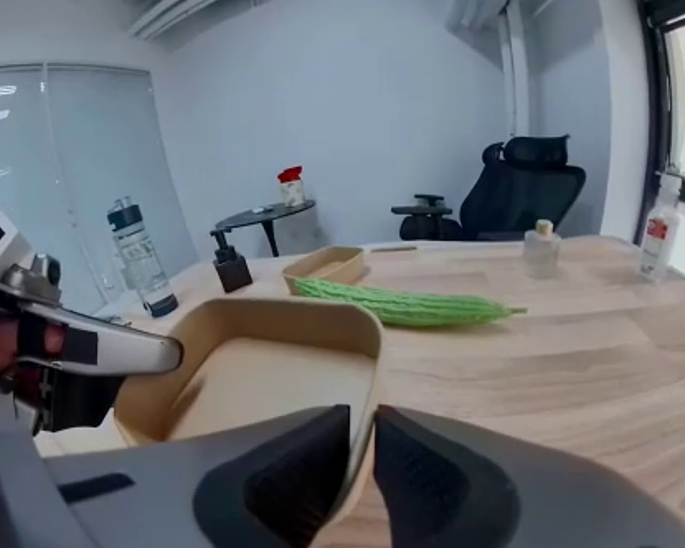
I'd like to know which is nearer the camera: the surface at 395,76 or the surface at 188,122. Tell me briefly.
the surface at 395,76
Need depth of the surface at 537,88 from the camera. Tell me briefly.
Close to 0.97 meters.
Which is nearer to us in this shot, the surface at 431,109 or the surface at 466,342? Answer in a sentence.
The surface at 466,342 is nearer the lens.
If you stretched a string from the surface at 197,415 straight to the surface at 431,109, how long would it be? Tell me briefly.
approx 1.84 meters
